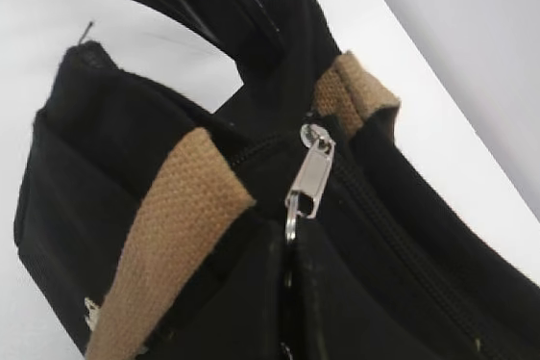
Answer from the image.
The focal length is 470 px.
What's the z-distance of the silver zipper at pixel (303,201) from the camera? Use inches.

5.1 inches

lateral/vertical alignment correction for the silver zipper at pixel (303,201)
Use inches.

right: 0.1 inches and up: 0.4 inches

